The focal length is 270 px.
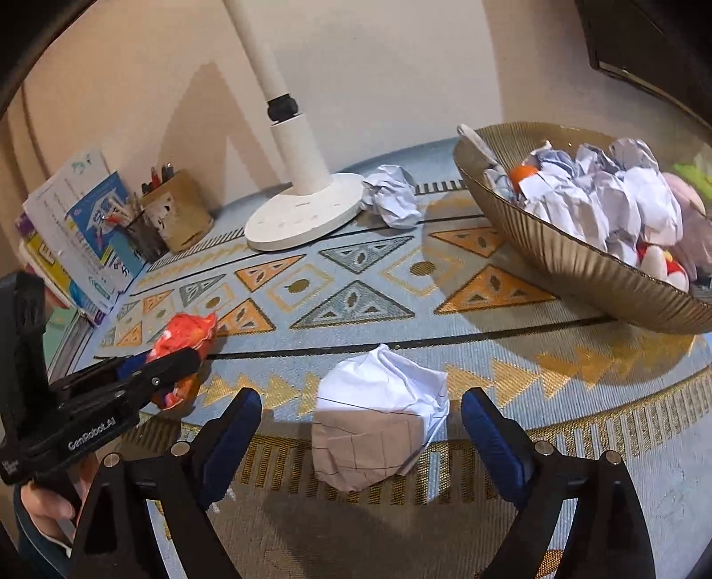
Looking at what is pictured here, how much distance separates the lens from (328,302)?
0.197 m

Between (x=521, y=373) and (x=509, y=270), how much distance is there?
80 mm

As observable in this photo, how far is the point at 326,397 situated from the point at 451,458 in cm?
6.6

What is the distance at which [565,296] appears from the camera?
0.143 m

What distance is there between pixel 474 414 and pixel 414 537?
62 millimetres

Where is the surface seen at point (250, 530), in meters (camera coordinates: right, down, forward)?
(-0.057, 0.115, 0.102)

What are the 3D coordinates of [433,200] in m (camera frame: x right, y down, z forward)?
(0.076, -0.114, 0.257)

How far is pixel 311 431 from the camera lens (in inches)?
5.34

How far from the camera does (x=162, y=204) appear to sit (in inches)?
12.46

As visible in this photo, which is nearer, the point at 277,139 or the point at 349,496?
the point at 349,496

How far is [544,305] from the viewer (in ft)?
0.473

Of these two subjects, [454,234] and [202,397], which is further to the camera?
[454,234]

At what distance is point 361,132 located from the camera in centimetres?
31.7

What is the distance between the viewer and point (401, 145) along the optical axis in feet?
1.068

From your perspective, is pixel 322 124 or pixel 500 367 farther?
pixel 322 124

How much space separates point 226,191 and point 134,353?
30.1 centimetres

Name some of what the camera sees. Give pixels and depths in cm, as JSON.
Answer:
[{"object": "crumpled white paper ball", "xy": [378, 418], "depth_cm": 11.3}, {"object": "gold ribbed basket", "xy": [579, 267], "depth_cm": 9.0}]

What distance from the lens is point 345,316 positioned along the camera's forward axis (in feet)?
0.604
